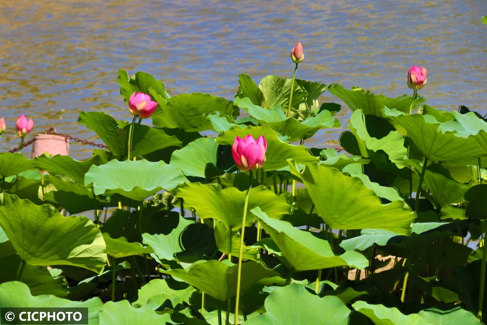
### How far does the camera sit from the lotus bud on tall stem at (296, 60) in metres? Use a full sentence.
The distance between the lens and the lotus bud on tall stem at (296, 60) is 3.72 m.

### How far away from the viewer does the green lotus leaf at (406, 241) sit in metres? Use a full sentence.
Seen from the camera, the green lotus leaf at (406, 241) lies at a depth of 2.84 m.

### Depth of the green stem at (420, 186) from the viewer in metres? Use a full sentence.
In this image, the depth of the green stem at (420, 186) is roughly 3.05 m.

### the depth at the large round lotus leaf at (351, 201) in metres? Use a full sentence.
Along the camera's viewing axis, the large round lotus leaf at (351, 201) is 2.67 m out.

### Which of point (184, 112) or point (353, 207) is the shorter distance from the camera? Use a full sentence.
The nearer to the camera, of point (184, 112) and point (353, 207), is point (353, 207).

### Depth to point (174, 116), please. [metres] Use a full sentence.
In this image, the depth of point (174, 116) is roughly 3.60 m.

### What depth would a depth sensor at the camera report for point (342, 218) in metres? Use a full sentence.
The camera's distance to point (342, 218) comes out to 2.72 m.

